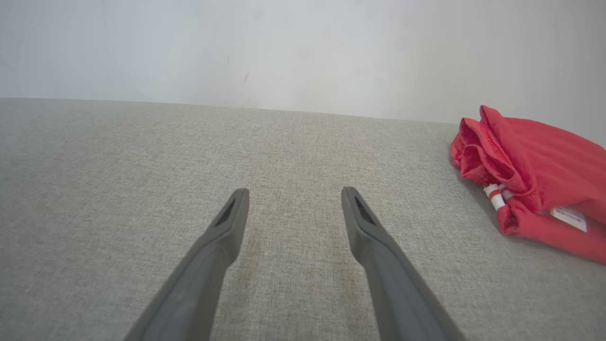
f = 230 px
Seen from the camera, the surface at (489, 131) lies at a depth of 216 millimetres.
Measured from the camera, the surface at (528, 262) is 141 millimetres away.
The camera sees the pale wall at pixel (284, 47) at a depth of 436 millimetres.
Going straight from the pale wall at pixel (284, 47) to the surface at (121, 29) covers 319 millimetres.
